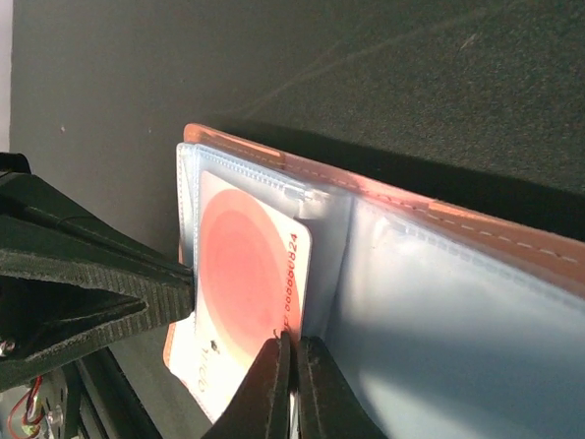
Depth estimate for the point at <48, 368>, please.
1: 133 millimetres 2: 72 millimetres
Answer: 1: 133 millimetres
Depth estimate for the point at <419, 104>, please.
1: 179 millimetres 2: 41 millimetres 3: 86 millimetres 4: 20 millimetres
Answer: 3: 86 millimetres
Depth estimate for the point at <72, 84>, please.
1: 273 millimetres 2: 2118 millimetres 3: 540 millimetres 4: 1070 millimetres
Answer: 1: 273 millimetres
